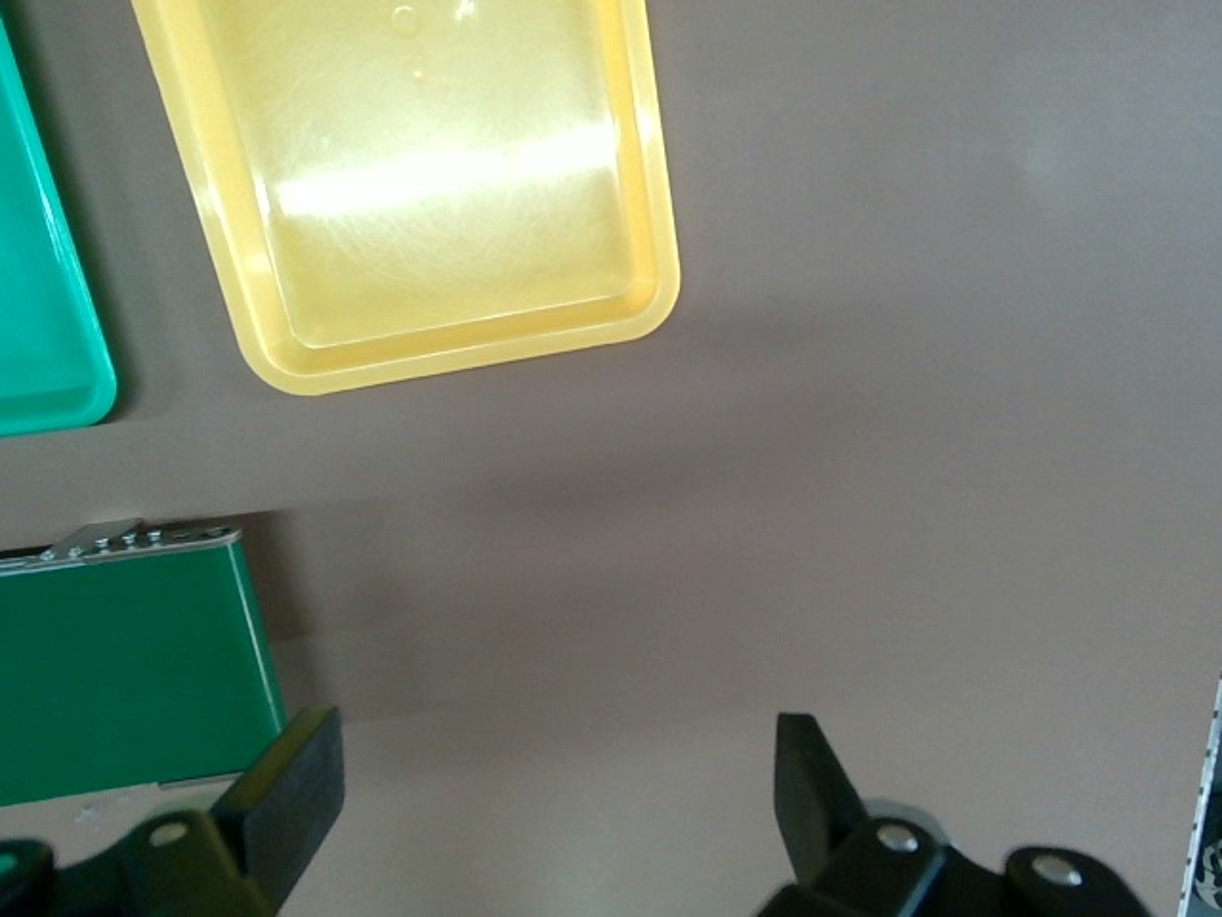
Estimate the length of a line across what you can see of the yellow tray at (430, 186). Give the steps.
True size ≈ 26.3 cm
Edges: (197, 200), (661, 139)
Size in the image = sqrt((661 - 197)^2 + (200 - 139)^2) = 468 px
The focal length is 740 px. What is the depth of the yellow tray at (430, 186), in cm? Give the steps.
Distance from the camera = focal length * true size / size in the image = 740 * 26.3 / 468 = 41.6 cm
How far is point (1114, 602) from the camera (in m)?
0.585
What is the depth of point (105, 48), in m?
0.406
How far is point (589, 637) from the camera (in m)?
0.541
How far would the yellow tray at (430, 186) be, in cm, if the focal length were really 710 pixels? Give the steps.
Distance from the camera = focal length * true size / size in the image = 710 * 26.3 / 468 = 39.9 cm
